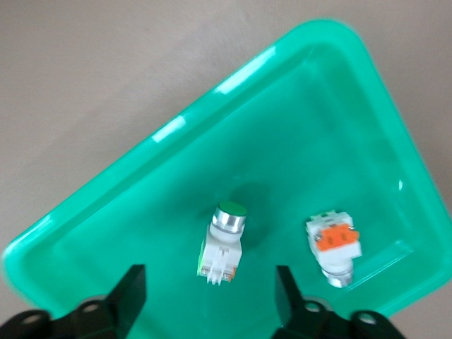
(1) With 14 centimeters more along my pointing direction, would I still be short of the green tray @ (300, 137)?
Solution: No.
(2) Based on this wrist cam shot, is the green tray left of where the TCP is now?
Solution: No.
